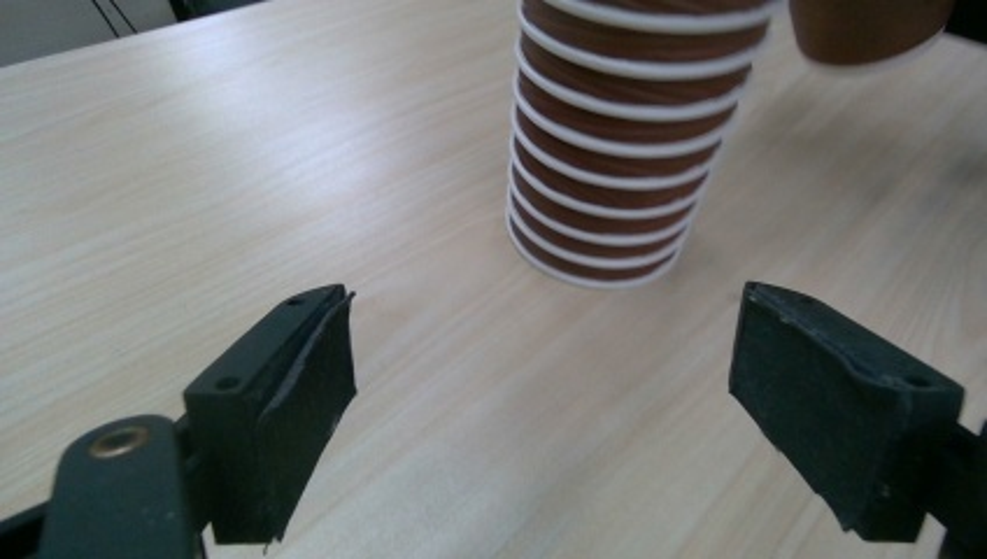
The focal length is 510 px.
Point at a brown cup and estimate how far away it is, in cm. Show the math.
Location: (611, 40)
Edge pixels: (532, 25), (754, 46)
Size in the image = sqrt((754 - 532)^2 + (46 - 25)^2) = 223 px
Physical size: about 7.0 cm
Depth = focal length * physical size / size in the image = 510 * 7.0 / 223 = 16.0 cm
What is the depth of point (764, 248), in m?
0.253
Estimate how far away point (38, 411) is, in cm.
18.7
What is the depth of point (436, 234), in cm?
25.3
